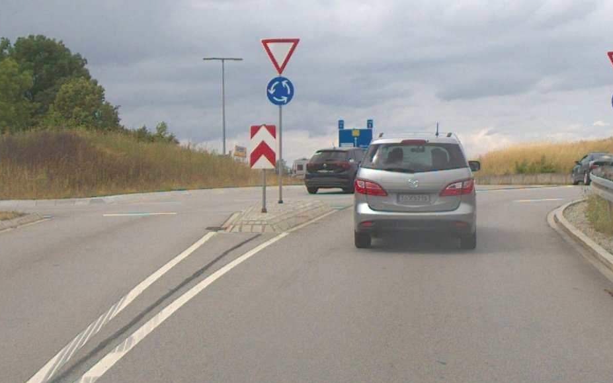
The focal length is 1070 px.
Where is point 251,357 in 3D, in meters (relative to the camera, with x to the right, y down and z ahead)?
(-0.40, 1.15, 7.84)

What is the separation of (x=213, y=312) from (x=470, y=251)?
5.77 meters

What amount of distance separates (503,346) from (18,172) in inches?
1323

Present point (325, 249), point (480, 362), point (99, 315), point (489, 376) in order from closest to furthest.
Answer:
point (489, 376), point (480, 362), point (99, 315), point (325, 249)

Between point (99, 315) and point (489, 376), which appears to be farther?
point (99, 315)

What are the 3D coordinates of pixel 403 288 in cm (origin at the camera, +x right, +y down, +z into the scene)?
(104, 99, 1151)

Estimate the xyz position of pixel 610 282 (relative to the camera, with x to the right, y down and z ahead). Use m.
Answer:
(3.38, 0.96, 11.88)

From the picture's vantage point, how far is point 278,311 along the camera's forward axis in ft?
32.5

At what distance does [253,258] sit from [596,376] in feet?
25.3

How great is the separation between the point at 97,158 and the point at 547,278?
107 feet

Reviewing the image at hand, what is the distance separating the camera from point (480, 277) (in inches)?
490

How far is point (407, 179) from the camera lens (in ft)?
46.9

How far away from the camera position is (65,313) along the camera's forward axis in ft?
31.7

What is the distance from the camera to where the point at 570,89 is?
76.9ft

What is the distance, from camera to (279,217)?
19.3 m

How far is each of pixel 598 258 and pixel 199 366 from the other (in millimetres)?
8074

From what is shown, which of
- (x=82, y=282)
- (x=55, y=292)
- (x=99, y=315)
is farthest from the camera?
(x=82, y=282)

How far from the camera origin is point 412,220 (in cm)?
1426

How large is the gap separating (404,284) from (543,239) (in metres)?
5.82

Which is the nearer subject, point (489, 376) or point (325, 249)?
point (489, 376)

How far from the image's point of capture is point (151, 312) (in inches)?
391

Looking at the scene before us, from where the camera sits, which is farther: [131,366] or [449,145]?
[449,145]

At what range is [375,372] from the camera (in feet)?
24.1
